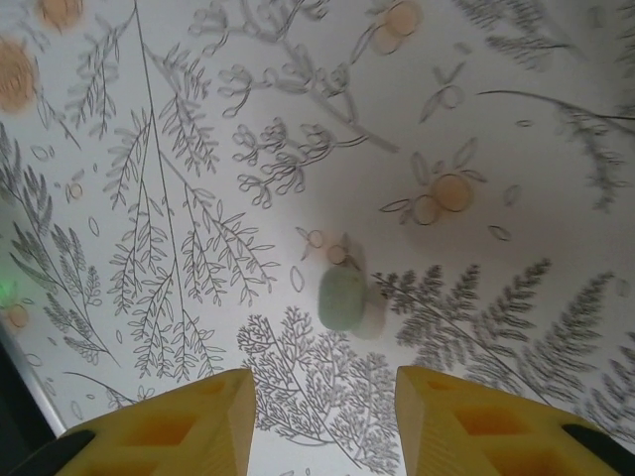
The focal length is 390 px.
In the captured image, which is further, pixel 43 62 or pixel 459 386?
pixel 43 62

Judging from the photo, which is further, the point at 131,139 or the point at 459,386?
the point at 131,139

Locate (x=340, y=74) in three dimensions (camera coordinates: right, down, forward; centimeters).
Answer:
(0.7, -5.5, 13.0)

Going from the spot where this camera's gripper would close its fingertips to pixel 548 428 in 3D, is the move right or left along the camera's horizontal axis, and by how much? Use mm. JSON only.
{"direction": "right", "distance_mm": 36}

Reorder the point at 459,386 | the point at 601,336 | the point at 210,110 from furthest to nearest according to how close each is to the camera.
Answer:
the point at 210,110, the point at 601,336, the point at 459,386

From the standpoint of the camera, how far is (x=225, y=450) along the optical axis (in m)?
0.069

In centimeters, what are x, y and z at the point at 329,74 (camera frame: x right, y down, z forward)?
(0.3, -5.5, 13.0)

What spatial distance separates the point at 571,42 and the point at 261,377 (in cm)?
15.2

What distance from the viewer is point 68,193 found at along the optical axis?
0.161 m

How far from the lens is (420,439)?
0.074 m

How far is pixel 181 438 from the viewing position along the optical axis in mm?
71

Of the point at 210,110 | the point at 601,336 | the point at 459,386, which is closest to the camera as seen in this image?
the point at 459,386

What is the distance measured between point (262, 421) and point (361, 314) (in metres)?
0.060

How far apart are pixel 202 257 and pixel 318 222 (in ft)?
0.158

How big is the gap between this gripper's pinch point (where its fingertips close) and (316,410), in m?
0.059

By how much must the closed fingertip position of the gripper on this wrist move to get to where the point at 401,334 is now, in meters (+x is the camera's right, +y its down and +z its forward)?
(0.027, -0.002, 0.041)

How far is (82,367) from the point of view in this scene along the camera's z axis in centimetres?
17.0

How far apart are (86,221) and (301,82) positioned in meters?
0.106

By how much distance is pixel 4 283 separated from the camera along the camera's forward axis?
17.5 cm

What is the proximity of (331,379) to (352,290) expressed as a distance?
0.115 feet

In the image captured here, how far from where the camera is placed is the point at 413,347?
5.27 inches

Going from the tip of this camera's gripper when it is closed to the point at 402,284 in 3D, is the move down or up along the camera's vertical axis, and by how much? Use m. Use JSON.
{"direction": "up", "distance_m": 0.020}

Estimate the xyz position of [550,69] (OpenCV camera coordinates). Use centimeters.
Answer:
(6.9, -5.0, 11.5)

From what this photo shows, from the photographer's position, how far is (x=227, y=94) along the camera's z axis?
0.459 ft

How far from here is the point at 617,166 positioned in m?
0.113

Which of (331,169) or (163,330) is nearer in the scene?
(331,169)

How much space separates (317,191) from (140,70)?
84 millimetres
